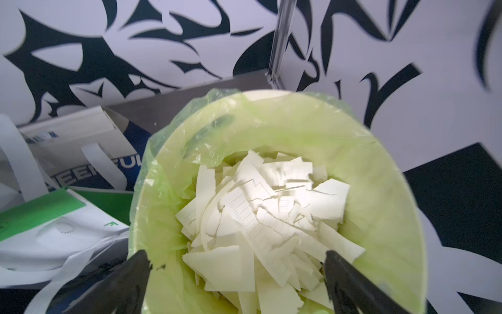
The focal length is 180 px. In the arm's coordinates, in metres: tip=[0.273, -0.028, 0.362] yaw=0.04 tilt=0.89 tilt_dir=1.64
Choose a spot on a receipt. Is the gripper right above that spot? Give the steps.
Receipt: at (234, 200)
Going straight down, the gripper lands at: (247, 250)
Error right in the picture ≈ -0.017 m
Error up in the picture ≈ 0.057 m
Picture right, in the arm's axes = (cos(yaw), sin(yaw)) = (cos(0.04), sin(0.04)) = (0.999, 0.040)
Picture up, in the arm's axes = (-sin(yaw), cos(yaw)) = (-0.040, 0.999)
Move = error right × picture right + error up × picture up = -0.017 × (0.999, 0.040) + 0.057 × (-0.040, 0.999) = (-0.019, 0.056) m
Target = tip + move = (0.273, -0.028) + (-0.019, 0.056) = (0.254, 0.028) m
Distance to move = √((-0.019)² + 0.056²) = 0.059 m
Lined up (within 0.02 m)? 0.059 ≥ 0.02, so no
